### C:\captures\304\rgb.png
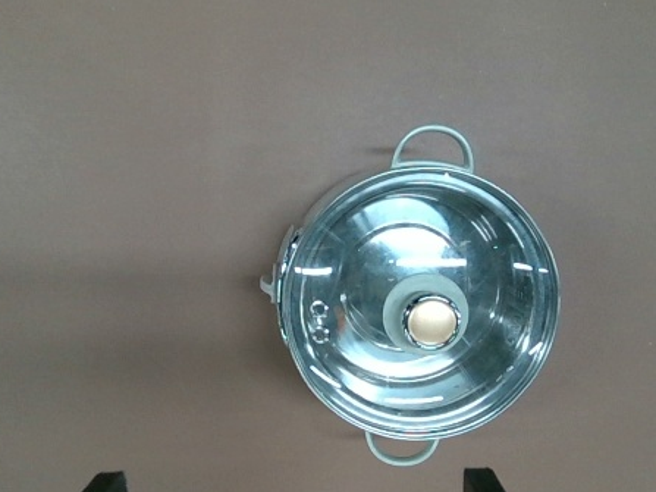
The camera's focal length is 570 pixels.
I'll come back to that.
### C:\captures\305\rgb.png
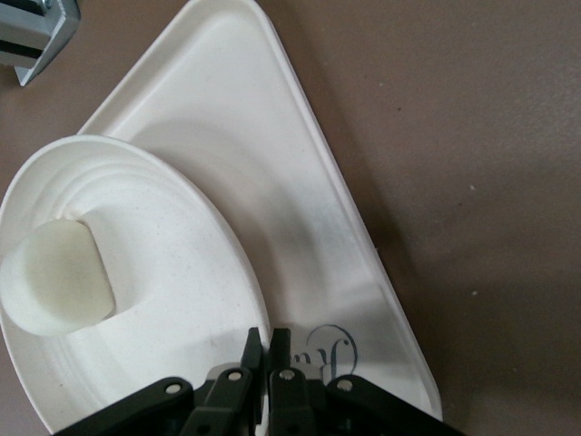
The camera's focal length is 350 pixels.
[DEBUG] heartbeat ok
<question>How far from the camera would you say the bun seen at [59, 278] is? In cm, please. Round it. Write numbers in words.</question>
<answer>eighteen centimetres</answer>
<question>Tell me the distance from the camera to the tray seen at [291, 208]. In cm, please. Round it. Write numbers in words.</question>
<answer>sixteen centimetres</answer>
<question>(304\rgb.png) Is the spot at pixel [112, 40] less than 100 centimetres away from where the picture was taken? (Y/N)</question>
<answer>Y</answer>
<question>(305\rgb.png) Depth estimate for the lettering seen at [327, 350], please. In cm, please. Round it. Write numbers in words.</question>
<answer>sixteen centimetres</answer>
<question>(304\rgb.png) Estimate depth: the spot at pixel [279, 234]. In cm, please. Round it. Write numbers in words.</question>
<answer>sixty-two centimetres</answer>
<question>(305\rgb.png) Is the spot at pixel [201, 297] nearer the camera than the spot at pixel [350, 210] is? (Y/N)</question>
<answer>N</answer>
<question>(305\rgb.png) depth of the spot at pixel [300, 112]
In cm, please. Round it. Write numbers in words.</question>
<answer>fifteen centimetres</answer>
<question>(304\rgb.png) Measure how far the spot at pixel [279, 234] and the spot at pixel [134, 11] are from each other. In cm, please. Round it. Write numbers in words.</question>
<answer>twenty-seven centimetres</answer>
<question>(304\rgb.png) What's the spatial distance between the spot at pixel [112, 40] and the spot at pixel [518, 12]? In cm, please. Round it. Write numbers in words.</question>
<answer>forty-two centimetres</answer>
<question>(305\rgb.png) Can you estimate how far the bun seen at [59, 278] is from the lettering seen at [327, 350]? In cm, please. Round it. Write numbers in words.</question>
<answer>fourteen centimetres</answer>
